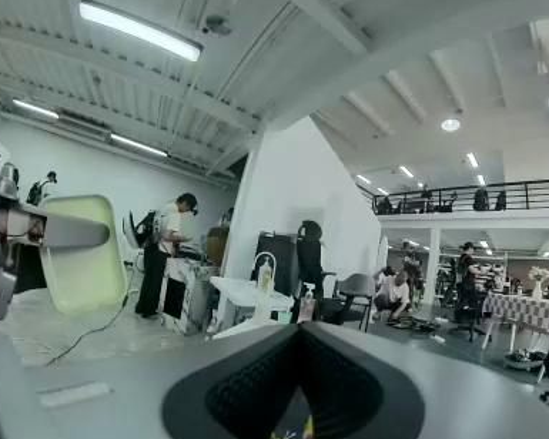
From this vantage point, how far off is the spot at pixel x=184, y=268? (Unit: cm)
Around 226 centimetres

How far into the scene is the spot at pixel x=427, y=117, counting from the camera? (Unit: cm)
Around 559 centimetres

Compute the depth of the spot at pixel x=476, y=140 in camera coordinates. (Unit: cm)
Around 438 centimetres

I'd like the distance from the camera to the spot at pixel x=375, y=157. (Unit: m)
Around 7.08 metres

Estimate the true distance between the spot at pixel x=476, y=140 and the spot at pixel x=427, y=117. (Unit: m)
Around 1.82 metres

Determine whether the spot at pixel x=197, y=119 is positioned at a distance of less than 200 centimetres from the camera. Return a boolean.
False

